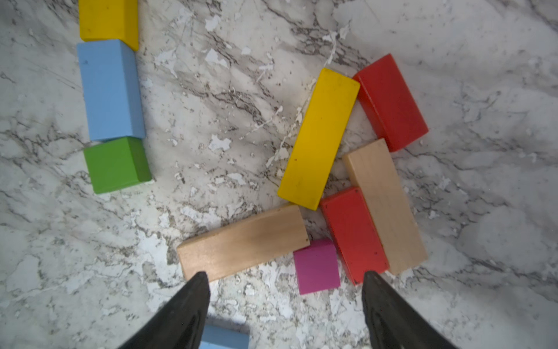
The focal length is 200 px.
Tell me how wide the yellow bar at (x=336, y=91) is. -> I'd say 2.9 cm.
